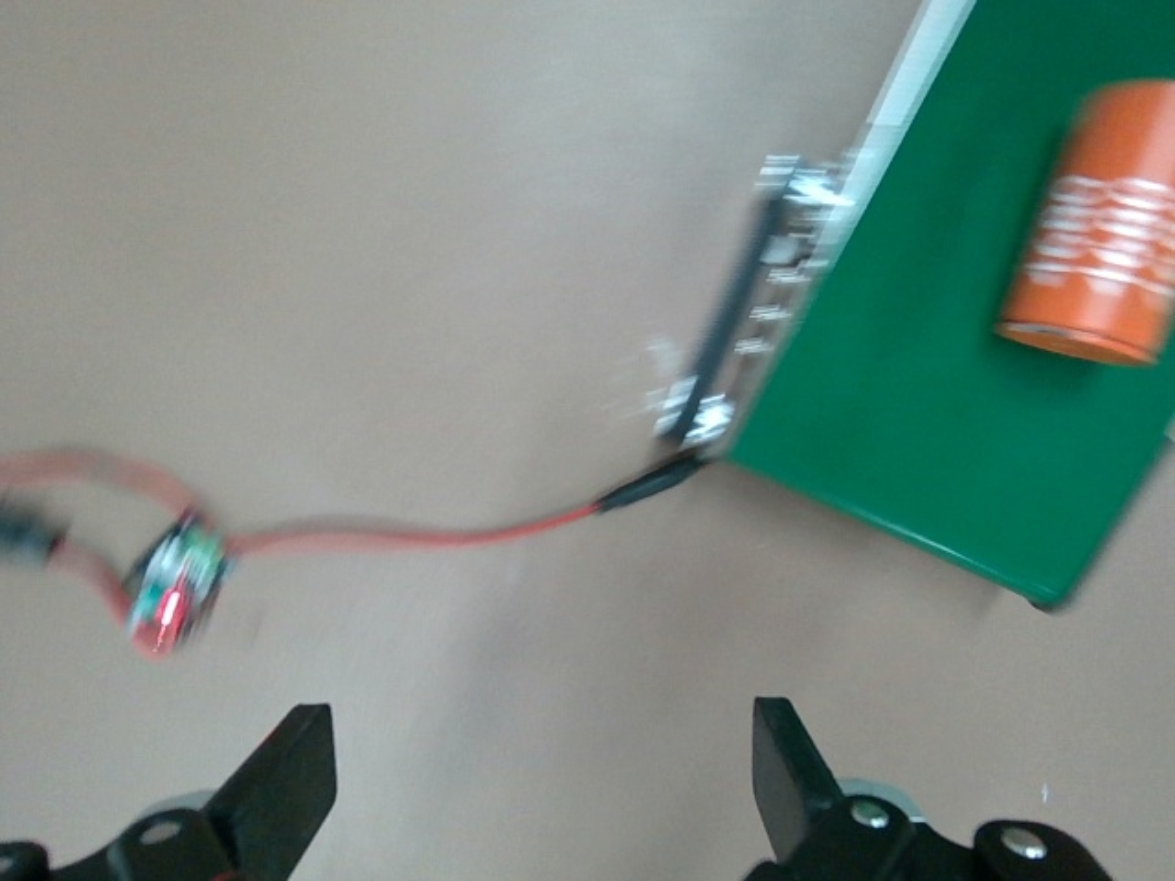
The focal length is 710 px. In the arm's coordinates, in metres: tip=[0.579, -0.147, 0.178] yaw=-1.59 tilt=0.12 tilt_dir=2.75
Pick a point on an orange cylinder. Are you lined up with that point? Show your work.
Orange cylinder: pixel (1095, 279)
Spot straight below the gripper: (589, 497)
Offset right in the picture ≈ 0.176 m
Offset up in the picture ≈ 0.098 m
Picture right, in the arm's axes = (cos(yaw), sin(yaw)) = (cos(-1.59), sin(-1.59)) = (-0.019, -1.000)
Picture up, in the arm's axes = (-sin(yaw), cos(yaw)) = (1.000, -0.019)
Move = offset right * picture right + offset up * picture up = 0.176 * (-0.019, -1.000) + 0.098 * (1.000, -0.019) = (0.095, -0.178) m
New position = tip + move = (0.579, -0.147) + (0.095, -0.178) = (0.674, -0.325) m
Length of the move = sqrt(0.095^2 + (-0.178)^2) = 0.202 m
Lined up (within 0.02 m)? 0.202 >= 0.02, so no
